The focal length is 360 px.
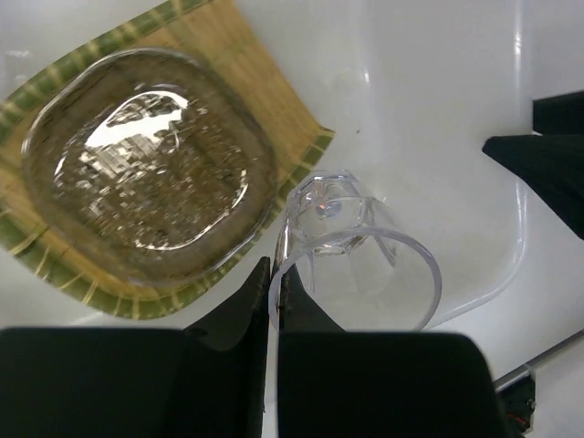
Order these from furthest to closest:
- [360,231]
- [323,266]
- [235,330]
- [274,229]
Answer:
[274,229] > [323,266] > [360,231] > [235,330]

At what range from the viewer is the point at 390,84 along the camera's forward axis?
0.315 m

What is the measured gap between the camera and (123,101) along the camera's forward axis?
226 mm

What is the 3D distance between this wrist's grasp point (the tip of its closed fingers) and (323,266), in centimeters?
6.9

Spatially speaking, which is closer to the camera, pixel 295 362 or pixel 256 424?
pixel 295 362

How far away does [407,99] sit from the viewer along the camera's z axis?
32.3 cm

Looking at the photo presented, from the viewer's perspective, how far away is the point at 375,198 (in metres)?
0.336

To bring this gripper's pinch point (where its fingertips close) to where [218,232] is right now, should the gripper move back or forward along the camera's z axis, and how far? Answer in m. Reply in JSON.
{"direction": "forward", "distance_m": 0.117}

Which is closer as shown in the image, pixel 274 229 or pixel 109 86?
pixel 109 86

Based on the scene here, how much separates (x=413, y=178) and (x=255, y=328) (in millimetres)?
300

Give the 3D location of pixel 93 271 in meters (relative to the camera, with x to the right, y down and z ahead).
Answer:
(-0.136, 0.034, 0.245)

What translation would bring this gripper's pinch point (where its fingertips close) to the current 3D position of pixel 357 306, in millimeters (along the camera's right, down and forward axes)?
(48, 37, 79)

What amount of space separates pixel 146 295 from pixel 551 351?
578 mm

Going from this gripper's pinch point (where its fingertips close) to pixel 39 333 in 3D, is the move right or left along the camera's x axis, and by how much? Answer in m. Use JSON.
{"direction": "left", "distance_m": 0.018}

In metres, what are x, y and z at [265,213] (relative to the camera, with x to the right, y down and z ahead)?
(-0.020, -0.006, 0.273)

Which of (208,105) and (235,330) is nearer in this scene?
(235,330)

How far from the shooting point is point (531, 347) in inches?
20.07

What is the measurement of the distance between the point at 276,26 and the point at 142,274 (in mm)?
207

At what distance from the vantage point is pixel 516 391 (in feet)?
1.687

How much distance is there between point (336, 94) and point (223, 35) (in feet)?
0.359

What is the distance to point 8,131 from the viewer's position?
8.10 inches

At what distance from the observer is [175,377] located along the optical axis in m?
0.033

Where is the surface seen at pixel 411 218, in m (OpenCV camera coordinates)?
(0.116, -0.004, 0.347)

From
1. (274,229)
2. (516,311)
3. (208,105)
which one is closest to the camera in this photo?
(208,105)

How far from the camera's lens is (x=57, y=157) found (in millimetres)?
214

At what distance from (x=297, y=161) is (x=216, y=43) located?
0.316 feet

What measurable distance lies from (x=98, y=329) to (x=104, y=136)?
0.745 ft
